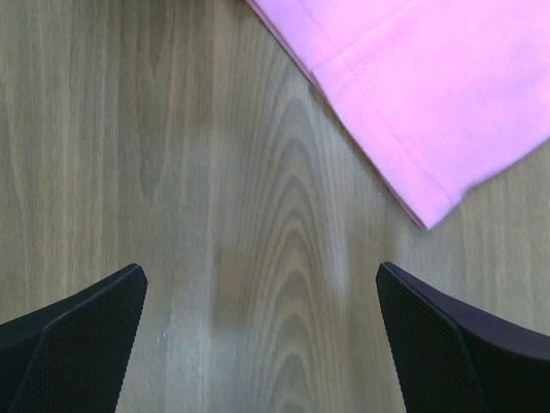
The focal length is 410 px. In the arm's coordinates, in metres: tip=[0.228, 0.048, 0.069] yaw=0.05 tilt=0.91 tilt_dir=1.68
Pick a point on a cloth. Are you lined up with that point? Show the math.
Cloth: at (450, 70)
Where the gripper would land, going straight down: (271, 261)
Error right in the picture ≈ 0.089 m
Error up in the picture ≈ 0.092 m
Picture right, in the arm's axes = (cos(yaw), sin(yaw)) = (cos(0.05), sin(0.05)) = (0.999, 0.050)
Picture up, in the arm's axes = (-sin(yaw), cos(yaw)) = (-0.050, 0.999)
Move = error right × picture right + error up × picture up = 0.089 × (0.999, 0.050) + 0.092 × (-0.050, 0.999) = (0.084, 0.096) m
Target = tip + move = (0.228, 0.048) + (0.084, 0.096) = (0.312, 0.144) m
Distance to move = √(0.084² + 0.096²) = 0.128 m
Lined up (within 0.02 m)? 0.128 ≥ 0.02, so no
